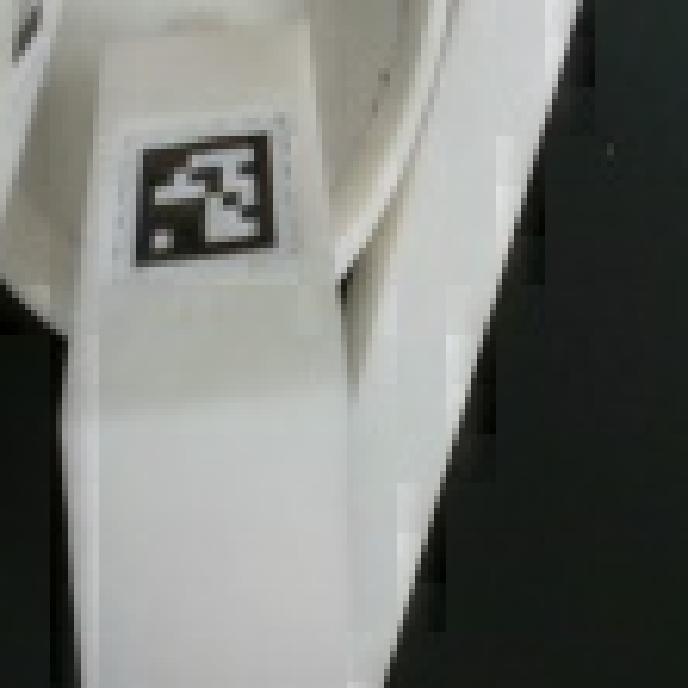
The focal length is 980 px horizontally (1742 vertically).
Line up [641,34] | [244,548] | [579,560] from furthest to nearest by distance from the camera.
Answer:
1. [579,560]
2. [641,34]
3. [244,548]

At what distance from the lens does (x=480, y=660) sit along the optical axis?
234 millimetres

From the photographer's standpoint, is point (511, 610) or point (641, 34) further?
point (511, 610)

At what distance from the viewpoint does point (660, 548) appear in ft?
0.766

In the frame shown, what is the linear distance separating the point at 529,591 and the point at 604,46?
2.90 inches

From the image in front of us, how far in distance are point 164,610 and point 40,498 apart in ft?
0.336

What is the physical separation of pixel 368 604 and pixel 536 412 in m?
0.053

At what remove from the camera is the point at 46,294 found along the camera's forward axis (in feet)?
0.575

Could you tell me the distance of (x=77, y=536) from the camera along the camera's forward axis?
0.121m

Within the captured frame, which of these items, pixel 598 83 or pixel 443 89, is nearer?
pixel 443 89

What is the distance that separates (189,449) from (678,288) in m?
0.140

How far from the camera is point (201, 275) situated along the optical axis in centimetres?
13.3

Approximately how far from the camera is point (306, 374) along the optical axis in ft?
0.399

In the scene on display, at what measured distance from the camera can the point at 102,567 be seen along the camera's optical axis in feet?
0.399

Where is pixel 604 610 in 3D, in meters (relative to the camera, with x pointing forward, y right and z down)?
(0.235, 0.063, 0.036)

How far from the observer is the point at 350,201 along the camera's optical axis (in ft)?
0.605

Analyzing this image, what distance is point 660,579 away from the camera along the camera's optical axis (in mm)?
235

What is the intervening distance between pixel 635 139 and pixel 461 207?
0.181 feet

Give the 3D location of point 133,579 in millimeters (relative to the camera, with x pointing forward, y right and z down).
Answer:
(123, -26, 17)

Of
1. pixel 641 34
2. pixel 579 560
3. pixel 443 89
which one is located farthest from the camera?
pixel 579 560

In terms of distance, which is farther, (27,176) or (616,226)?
(616,226)

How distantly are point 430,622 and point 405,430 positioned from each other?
0.169 ft

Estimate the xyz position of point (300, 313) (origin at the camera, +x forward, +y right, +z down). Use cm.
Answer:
(12.8, -0.6, -0.2)
